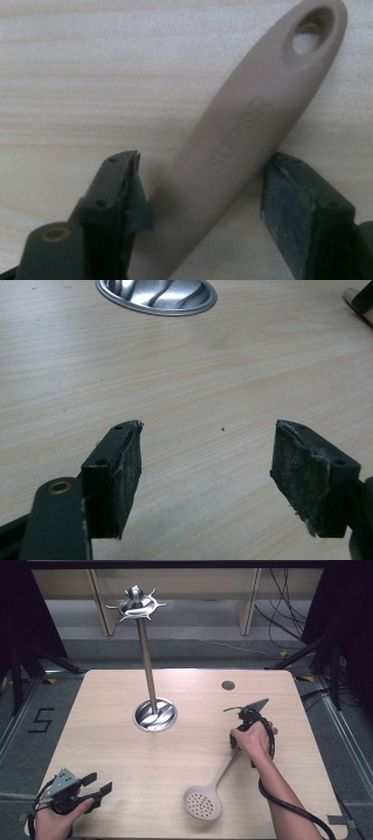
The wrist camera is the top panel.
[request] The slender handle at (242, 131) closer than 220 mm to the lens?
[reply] Yes.
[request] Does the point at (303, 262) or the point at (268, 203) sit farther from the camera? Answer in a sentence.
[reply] Between the point at (303, 262) and the point at (268, 203), the one lying at greater depth is the point at (268, 203).
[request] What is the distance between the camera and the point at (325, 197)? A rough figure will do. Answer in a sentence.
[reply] The camera sees the point at (325, 197) at a depth of 73 mm.
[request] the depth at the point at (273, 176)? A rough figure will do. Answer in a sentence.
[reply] The depth at the point at (273, 176) is 91 mm.
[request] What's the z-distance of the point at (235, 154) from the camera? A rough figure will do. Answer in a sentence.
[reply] From the lens, the point at (235, 154) is about 91 mm away.
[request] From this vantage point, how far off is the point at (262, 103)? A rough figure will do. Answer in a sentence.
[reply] In this image, the depth of the point at (262, 103) is roughly 88 mm.
